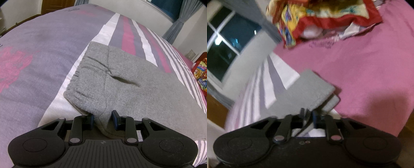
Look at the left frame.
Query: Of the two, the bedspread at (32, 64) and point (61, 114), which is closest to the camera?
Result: point (61, 114)
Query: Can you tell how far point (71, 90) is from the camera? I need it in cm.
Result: 14.3 centimeters
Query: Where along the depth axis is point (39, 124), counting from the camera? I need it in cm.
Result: 10.2 centimeters
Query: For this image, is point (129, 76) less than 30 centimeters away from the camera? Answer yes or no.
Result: yes
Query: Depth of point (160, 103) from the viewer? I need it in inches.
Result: 7.5 inches
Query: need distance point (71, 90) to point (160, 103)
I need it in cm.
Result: 18.5 centimeters
